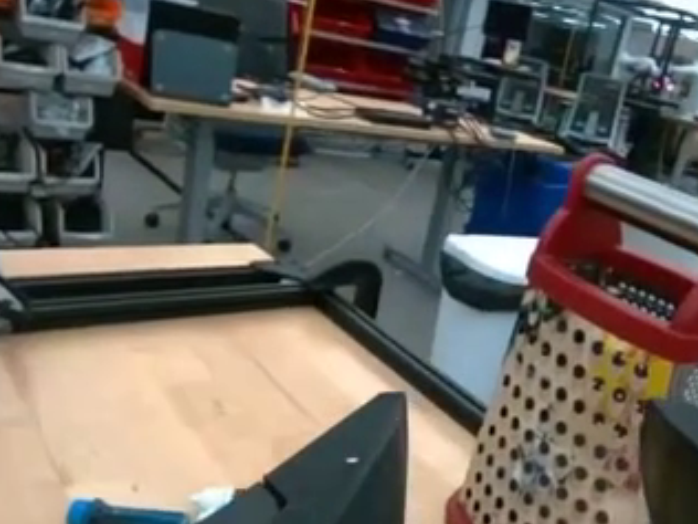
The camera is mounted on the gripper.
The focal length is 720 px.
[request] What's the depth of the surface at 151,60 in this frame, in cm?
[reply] About 204.3 cm.
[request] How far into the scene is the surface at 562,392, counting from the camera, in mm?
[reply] About 360 mm.
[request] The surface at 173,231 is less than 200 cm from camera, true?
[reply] No.
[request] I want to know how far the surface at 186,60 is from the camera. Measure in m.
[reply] About 2.076 m.
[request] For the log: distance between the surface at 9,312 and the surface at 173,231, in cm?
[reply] About 246.7 cm.
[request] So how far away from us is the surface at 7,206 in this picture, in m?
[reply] About 2.064 m.
